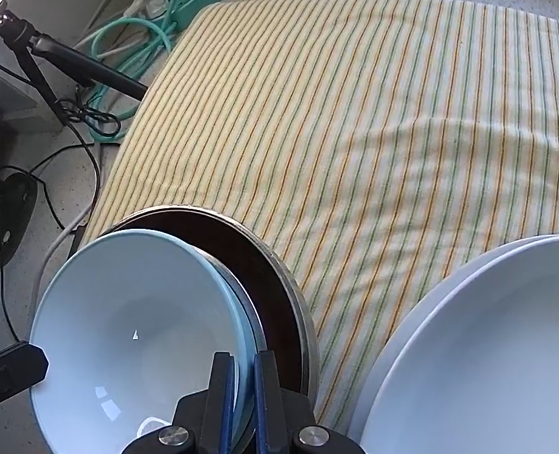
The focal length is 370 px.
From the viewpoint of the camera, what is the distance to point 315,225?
21.9cm

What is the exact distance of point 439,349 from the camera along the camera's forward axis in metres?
0.13

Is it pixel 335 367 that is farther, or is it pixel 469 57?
pixel 469 57

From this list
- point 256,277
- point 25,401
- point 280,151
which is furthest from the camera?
point 25,401

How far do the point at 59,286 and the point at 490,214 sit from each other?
0.22 metres

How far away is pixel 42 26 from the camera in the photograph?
1.233ft

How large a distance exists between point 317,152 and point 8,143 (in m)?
0.54

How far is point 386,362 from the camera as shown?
0.479ft

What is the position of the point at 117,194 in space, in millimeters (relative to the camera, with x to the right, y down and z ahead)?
(-133, -30, 290)

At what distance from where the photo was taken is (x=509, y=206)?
0.18 meters

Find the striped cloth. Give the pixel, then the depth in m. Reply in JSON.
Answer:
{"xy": [423, 112], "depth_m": 0.219}

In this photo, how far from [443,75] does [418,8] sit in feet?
0.28

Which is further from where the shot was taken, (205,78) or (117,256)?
(205,78)

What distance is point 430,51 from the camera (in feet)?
0.77

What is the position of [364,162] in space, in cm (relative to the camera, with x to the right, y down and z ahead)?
(5.1, -3.9, 21.9)

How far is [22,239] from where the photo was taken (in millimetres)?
379

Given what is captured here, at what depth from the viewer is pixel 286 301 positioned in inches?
5.41

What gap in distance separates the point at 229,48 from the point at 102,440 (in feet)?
1.03
